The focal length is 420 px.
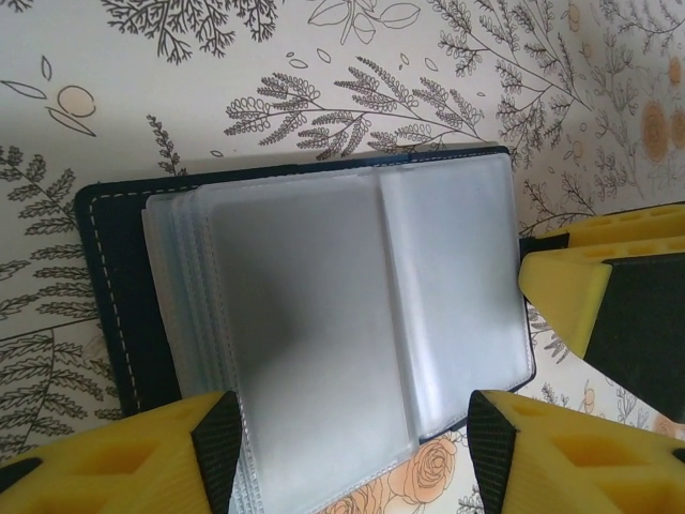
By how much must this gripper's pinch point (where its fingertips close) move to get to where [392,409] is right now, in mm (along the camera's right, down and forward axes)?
(13, 14, 40)

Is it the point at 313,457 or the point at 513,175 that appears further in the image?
the point at 513,175

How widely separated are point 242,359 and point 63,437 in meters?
0.043

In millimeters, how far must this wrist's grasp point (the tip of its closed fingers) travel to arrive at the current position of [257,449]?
33

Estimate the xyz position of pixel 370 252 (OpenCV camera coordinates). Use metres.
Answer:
(0.008, -0.002, 0.128)

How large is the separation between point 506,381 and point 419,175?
9.4 centimetres

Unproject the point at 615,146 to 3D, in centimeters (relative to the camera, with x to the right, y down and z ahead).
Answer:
(15.6, -6.4, 23.9)

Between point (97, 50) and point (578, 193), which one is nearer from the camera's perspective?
point (97, 50)

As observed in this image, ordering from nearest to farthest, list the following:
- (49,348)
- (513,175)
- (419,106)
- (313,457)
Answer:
(49,348) < (313,457) < (419,106) < (513,175)

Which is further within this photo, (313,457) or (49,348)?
(313,457)

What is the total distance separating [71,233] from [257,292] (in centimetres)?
4.5

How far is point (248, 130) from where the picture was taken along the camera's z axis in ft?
0.390

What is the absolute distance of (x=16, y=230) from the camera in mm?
90

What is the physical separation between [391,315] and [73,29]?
11.2cm

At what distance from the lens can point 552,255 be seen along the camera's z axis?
0.507ft

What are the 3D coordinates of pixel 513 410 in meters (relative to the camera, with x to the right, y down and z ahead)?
(0.031, 0.029, 0.078)

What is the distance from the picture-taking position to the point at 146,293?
0.339 feet

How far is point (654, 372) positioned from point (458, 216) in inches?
3.12

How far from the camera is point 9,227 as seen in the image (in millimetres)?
90

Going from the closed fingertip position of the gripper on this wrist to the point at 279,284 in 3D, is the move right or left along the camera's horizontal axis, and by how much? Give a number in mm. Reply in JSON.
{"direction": "left", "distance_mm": 19}

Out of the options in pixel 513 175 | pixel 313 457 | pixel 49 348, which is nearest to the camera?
pixel 49 348

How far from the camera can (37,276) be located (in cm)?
9.2

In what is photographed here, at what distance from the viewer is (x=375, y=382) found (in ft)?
0.424

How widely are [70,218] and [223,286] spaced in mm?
38

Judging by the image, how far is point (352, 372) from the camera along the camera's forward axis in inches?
4.90

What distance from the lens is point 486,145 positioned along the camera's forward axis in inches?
6.91

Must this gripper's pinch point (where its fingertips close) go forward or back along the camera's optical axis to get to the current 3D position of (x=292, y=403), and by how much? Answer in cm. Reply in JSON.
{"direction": "forward", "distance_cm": 2.0}
